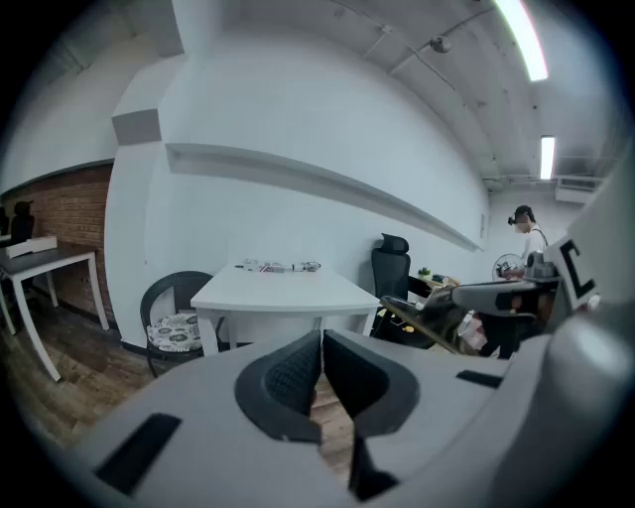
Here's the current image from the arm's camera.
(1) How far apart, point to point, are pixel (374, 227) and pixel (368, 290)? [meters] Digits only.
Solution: 0.62
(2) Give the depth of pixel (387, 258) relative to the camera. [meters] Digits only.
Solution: 1.25
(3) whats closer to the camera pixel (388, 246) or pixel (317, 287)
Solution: pixel (317, 287)
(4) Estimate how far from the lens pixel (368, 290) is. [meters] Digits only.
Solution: 1.44
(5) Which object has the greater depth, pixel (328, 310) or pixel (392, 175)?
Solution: pixel (392, 175)
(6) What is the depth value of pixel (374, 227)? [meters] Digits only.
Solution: 1.34
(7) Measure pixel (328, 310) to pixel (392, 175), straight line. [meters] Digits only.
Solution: 1.24
